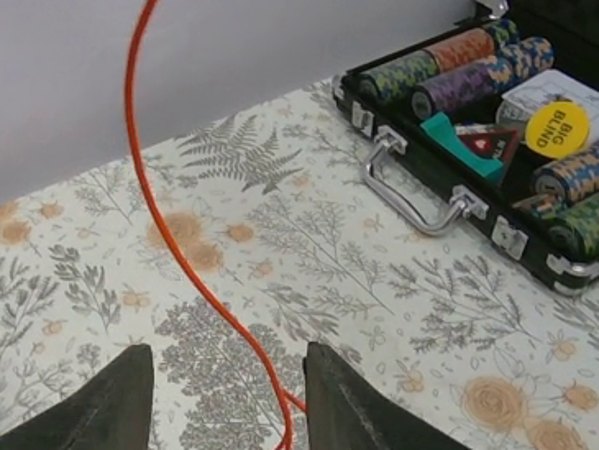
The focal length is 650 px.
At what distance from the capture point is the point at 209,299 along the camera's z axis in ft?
1.559

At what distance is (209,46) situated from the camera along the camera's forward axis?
65.8cm

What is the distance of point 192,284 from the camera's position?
0.493 m

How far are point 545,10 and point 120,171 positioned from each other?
446 millimetres

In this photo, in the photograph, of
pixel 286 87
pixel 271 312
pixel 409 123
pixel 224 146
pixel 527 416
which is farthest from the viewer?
pixel 286 87

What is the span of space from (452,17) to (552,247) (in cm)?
45.7

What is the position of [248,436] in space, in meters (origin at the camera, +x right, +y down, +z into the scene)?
(-0.032, 0.135, 0.402)

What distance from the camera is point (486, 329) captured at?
1.519 ft

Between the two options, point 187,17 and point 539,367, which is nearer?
point 539,367

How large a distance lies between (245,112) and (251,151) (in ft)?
0.213

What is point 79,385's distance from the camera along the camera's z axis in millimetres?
428

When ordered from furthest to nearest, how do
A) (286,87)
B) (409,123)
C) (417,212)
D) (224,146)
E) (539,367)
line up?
(286,87) > (224,146) > (409,123) > (417,212) > (539,367)

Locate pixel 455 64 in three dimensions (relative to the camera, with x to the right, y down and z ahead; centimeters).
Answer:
(14.4, -14.9, 63.5)

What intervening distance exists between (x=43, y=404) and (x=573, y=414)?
34.7cm

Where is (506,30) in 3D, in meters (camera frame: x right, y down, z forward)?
(0.201, -0.190, 0.671)

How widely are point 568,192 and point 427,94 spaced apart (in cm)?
15.5

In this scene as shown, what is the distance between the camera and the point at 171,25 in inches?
24.38

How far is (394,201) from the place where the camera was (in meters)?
0.547

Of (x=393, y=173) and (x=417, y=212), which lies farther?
(x=393, y=173)

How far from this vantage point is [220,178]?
58.4 centimetres

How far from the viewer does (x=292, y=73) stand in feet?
2.438

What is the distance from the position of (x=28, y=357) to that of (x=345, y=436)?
0.406 metres

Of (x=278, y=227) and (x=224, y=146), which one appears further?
(x=224, y=146)
